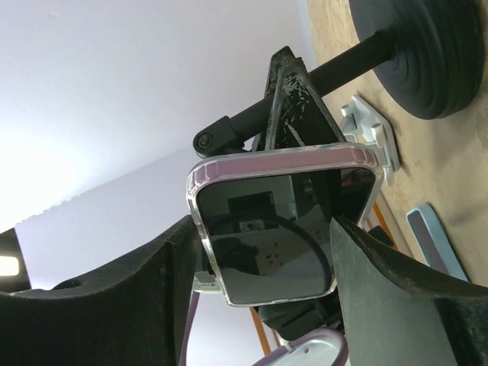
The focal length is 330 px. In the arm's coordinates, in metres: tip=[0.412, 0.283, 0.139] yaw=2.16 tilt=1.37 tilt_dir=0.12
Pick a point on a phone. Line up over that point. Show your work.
Phone: at (266, 196)
Where the gripper would land: (265, 222)
Error right in the picture ≈ -0.019 m
Error up in the picture ≈ 0.018 m
Picture right, in the arm's axes = (cos(yaw), sin(yaw)) = (cos(2.16), sin(2.16)) = (-0.556, 0.831)
Picture up, in the arm's axes = (-sin(yaw), cos(yaw)) = (-0.831, -0.556)
Move = error right × picture right + error up × picture up = -0.019 × (-0.556, 0.831) + 0.018 × (-0.831, -0.556) = (-0.004, -0.026) m
Target = tip + move = (0.412, 0.283) + (-0.004, -0.026) = (0.408, 0.257) m
Length of the move = √((-0.004)² + (-0.026)²) = 0.026 m
Lined up before the move (within 0.02 m)? 0.026 ≥ 0.02, so no
